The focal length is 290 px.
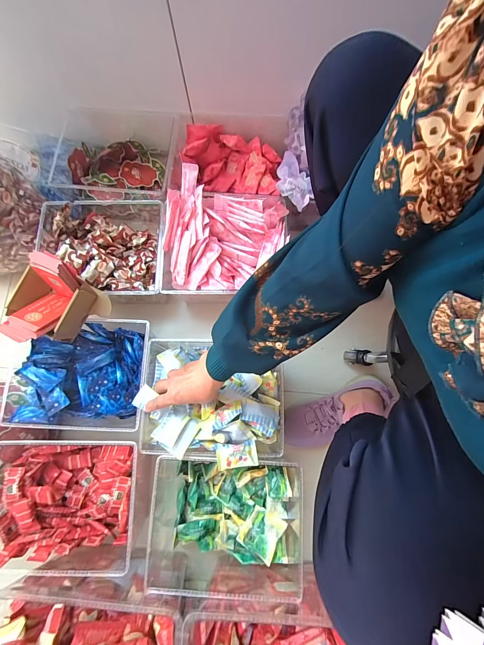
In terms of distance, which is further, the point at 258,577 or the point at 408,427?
the point at 258,577

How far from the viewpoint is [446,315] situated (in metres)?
0.217

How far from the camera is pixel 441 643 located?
18.8 centimetres

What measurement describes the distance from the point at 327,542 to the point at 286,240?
47.1cm

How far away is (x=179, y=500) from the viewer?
1.841 ft

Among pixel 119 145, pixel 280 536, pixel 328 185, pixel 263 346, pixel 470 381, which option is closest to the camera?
pixel 470 381

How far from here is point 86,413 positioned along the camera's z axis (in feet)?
1.779

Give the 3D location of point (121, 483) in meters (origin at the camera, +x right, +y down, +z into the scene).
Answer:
(-0.235, 0.314, 0.558)

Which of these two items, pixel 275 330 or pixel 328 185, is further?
pixel 328 185

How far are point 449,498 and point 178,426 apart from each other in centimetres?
37.4

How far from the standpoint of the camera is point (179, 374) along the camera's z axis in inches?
18.21

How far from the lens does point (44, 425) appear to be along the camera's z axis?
50.7 centimetres

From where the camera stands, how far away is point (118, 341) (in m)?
0.606

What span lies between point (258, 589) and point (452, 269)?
1.972 feet

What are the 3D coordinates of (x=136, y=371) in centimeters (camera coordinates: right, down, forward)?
(-22.3, 10.4, 60.6)

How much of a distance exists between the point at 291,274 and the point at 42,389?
0.496 m

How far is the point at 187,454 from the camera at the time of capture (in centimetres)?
48.6

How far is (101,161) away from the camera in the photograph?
720 mm

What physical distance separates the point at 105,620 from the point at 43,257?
0.559 meters

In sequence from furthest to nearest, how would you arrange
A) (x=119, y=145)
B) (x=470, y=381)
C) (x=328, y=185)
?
(x=119, y=145) → (x=328, y=185) → (x=470, y=381)

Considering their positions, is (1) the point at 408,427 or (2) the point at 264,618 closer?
(1) the point at 408,427

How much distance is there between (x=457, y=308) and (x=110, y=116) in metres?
0.810

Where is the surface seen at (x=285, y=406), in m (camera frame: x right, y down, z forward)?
(0.099, 0.191, 0.648)
